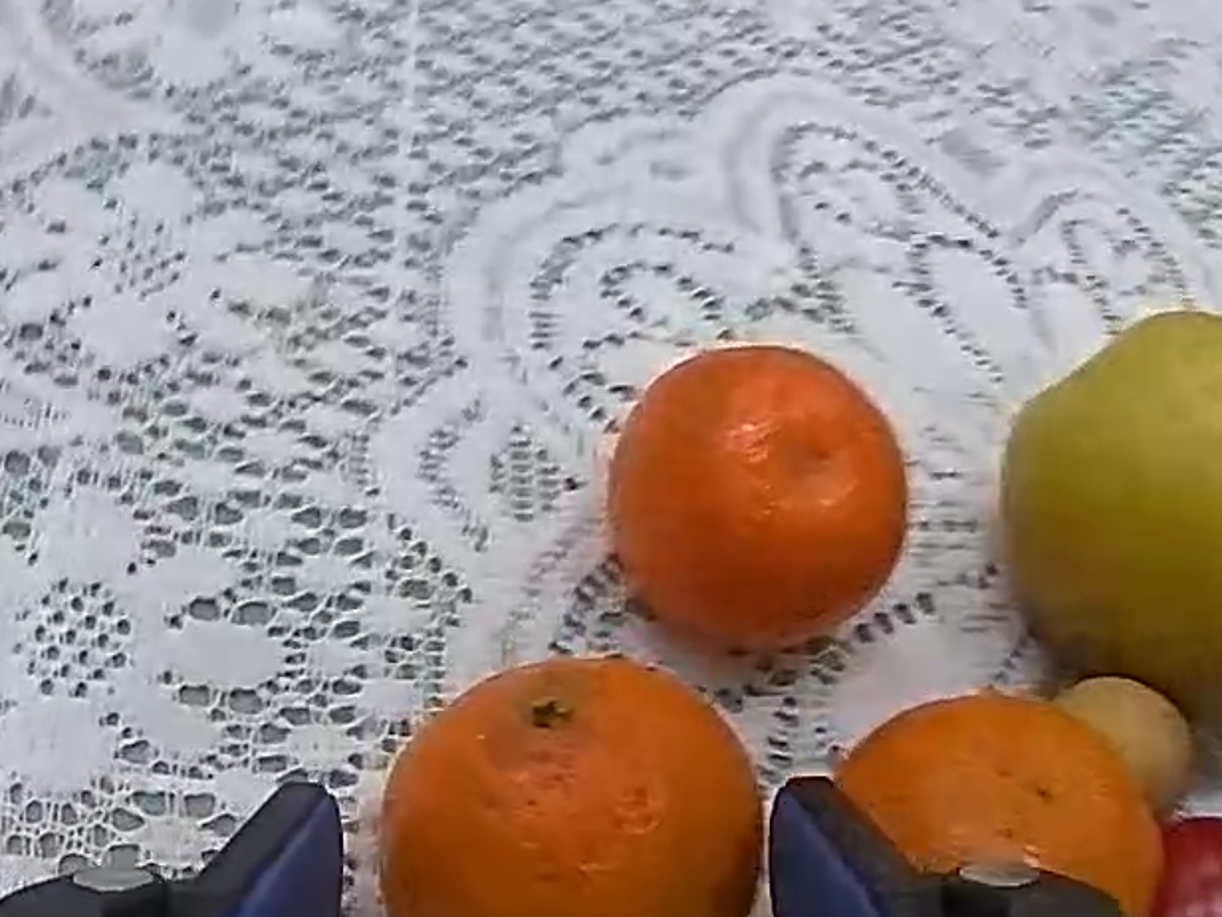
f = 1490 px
If a push sent the small bright orange mandarin at (762, 485) sliding away from the large yellow-green pear-shaped fruit at (1193, 511), which direction would it head from the camera's viewpoint, right or left? Answer: Left.
From the viewpoint of someone looking back toward the camera, is the small bright orange mandarin at (762, 485) left of the large yellow-green pear-shaped fruit at (1193, 511)? Answer: No.
